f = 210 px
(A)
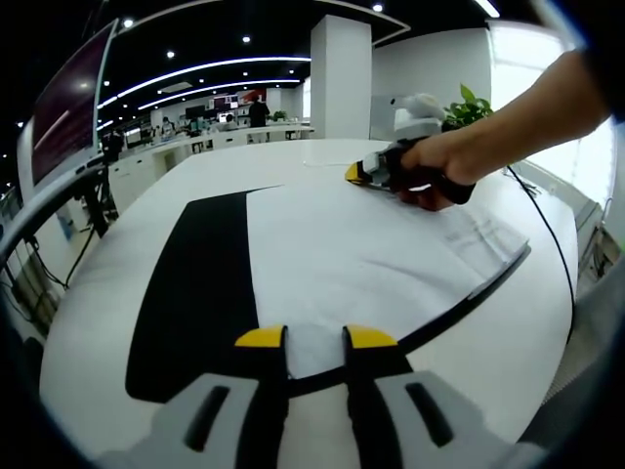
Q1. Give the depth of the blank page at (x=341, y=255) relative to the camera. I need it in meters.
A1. 0.184 m

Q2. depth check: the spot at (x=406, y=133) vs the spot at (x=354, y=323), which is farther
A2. the spot at (x=406, y=133)

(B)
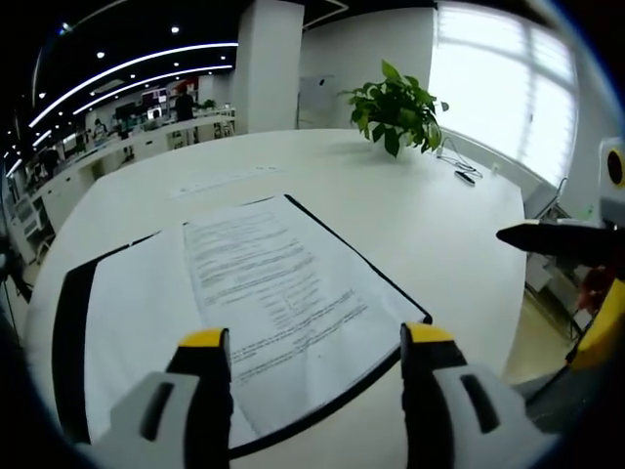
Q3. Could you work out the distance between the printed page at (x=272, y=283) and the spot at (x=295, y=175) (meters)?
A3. 0.324 m

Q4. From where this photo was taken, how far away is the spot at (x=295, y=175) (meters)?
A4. 0.467 m

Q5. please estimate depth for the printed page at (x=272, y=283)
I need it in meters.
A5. 0.204 m

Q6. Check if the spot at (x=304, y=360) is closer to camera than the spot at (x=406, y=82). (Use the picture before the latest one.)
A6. yep

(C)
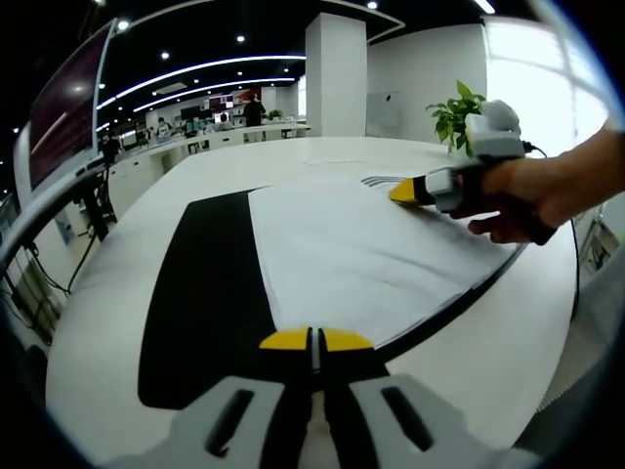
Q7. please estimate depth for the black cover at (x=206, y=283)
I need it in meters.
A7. 0.156 m

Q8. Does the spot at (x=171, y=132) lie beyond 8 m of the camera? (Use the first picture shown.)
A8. nope

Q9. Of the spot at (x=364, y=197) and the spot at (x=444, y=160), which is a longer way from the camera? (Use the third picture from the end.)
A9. the spot at (x=364, y=197)

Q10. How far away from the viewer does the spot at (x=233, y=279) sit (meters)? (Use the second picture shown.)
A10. 0.203 m

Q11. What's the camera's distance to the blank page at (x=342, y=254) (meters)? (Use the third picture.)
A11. 0.183 m

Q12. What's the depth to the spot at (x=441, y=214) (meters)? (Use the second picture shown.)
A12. 0.377 m

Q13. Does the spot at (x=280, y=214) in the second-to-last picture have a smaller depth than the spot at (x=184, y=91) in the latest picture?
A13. yep

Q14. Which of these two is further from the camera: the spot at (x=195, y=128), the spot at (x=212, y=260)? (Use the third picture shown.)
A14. the spot at (x=195, y=128)

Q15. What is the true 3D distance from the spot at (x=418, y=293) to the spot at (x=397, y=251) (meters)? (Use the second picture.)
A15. 0.075 m

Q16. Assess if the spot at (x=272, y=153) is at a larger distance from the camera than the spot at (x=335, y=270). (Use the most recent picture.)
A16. yep

